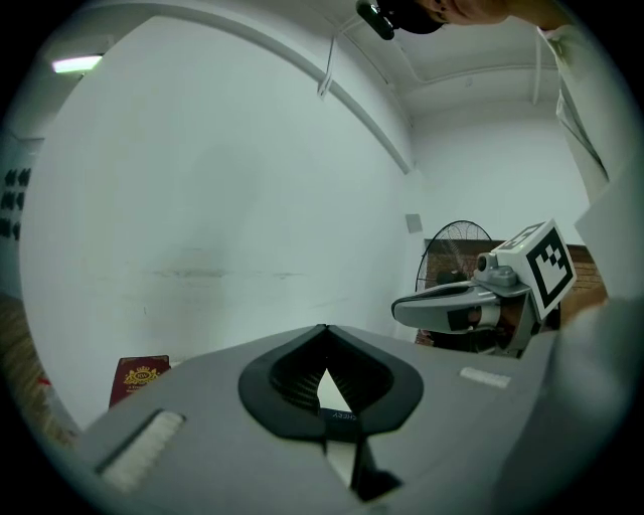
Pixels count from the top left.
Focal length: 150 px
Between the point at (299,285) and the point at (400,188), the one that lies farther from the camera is the point at (400,188).
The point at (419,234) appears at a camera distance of 1355 mm.
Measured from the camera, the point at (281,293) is 531 mm away.
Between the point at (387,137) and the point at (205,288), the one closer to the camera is the point at (205,288).
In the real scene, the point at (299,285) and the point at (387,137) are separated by 1234 mm, point to point.
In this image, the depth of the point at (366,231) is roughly 875 mm.
